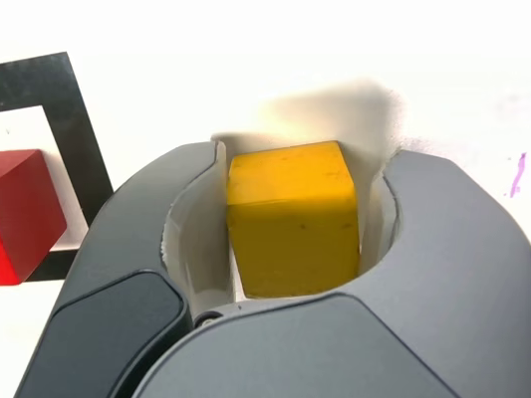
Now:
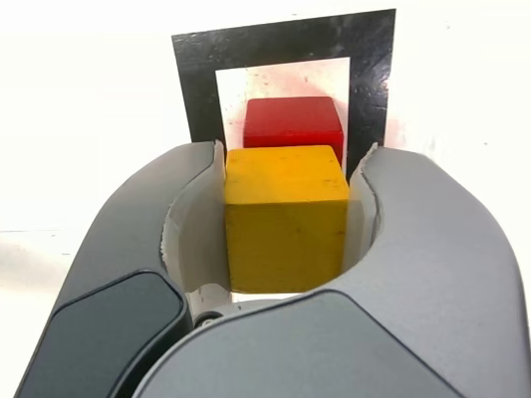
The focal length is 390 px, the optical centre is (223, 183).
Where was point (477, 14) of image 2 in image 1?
[157, 51]
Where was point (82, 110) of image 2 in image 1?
out of view
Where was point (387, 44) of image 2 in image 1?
[74, 89]
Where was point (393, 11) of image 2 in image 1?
[66, 53]
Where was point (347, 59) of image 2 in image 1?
[40, 107]
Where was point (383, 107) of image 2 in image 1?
[99, 160]
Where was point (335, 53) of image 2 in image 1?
[25, 101]
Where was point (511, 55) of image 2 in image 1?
[212, 95]
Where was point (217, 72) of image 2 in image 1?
out of view
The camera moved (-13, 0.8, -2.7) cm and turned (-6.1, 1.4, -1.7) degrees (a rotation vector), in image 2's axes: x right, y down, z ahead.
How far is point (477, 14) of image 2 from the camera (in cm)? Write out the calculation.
In image 1: (157, 51)
Lens distortion: small
With the camera's turn undone = (157, 51) rotated by (6.1, -1.4, 1.7) degrees = (149, 0)
Parallax in x = 149 - 477 = -328 px
Pixels from centre = 149 - 223 = -74 px
Depth = (focal length * move right - pixels from centre * move ahead) / parallax = (390 * (-13) - (-74) * (-2.7)) / (-328) = (-5070 - 199.8) / (-328) = -5269.8 / (-328) = 16.1 cm
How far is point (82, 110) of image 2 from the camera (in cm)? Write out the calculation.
In image 1: out of view, so can't triangulate
Depth ~ 20.2 cm
